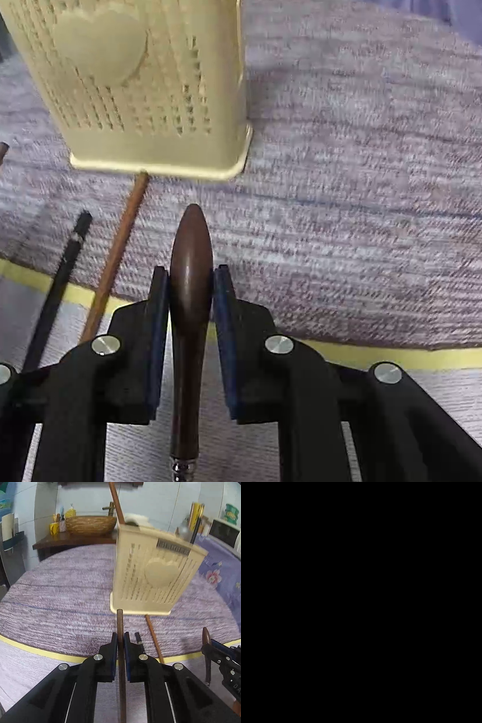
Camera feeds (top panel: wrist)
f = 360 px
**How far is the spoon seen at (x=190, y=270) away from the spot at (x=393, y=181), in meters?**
Approximately 0.158 meters

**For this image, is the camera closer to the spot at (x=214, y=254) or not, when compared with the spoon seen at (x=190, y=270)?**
No

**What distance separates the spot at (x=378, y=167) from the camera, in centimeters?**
Approximately 22.6 centimeters

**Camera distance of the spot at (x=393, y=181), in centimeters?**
Approximately 21.8 centimeters

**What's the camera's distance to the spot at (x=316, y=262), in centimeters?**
Approximately 18.9 centimeters

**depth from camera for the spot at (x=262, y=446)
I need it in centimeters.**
Approximately 13.5 centimeters

